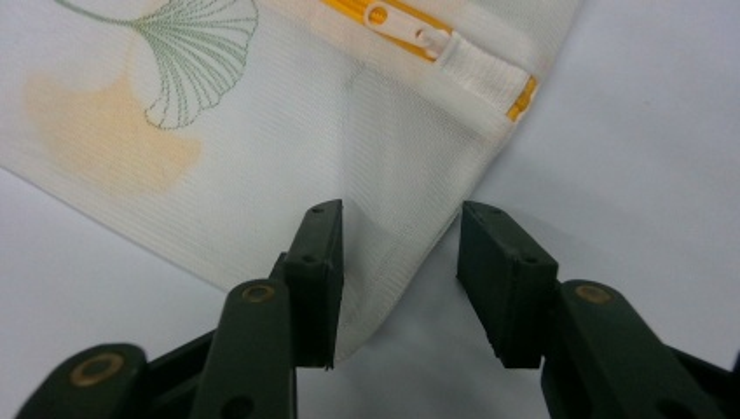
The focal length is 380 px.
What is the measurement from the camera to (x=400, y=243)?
102 millimetres

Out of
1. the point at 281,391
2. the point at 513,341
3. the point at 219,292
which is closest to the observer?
the point at 281,391

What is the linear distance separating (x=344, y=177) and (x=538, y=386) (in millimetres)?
89

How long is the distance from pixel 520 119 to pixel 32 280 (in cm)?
16.0

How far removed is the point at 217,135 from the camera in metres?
0.125

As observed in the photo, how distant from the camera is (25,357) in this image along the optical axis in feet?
0.400

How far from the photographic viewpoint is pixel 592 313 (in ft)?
0.210

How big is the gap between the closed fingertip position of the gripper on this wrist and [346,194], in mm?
20

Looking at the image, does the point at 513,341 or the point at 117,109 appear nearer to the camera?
the point at 513,341

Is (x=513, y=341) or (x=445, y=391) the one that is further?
(x=445, y=391)

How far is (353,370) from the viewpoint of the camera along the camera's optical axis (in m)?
0.120

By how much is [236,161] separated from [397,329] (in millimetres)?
75

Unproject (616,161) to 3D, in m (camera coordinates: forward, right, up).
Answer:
(0.114, 0.075, 0.014)

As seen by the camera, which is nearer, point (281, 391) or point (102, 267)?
point (281, 391)

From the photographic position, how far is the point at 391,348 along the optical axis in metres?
0.120

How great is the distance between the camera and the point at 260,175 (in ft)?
0.354

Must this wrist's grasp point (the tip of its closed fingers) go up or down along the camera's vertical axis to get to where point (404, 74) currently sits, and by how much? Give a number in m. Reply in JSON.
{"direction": "up", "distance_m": 0.044}

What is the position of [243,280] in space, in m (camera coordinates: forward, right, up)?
(0.122, -0.041, -0.023)

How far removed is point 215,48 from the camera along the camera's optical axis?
12.3cm

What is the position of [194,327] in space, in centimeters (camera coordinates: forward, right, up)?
(12.2, -5.7, -3.8)

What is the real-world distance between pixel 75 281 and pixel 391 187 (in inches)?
4.26

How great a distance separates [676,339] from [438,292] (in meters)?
0.076

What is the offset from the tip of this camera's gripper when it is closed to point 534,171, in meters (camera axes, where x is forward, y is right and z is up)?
(0.004, 0.042, 0.018)

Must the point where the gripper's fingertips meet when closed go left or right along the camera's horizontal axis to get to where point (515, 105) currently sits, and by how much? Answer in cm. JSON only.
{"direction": "right", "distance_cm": 2.9}

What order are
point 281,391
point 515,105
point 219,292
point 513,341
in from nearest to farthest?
point 281,391 < point 513,341 < point 515,105 < point 219,292

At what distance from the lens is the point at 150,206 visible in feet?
0.410
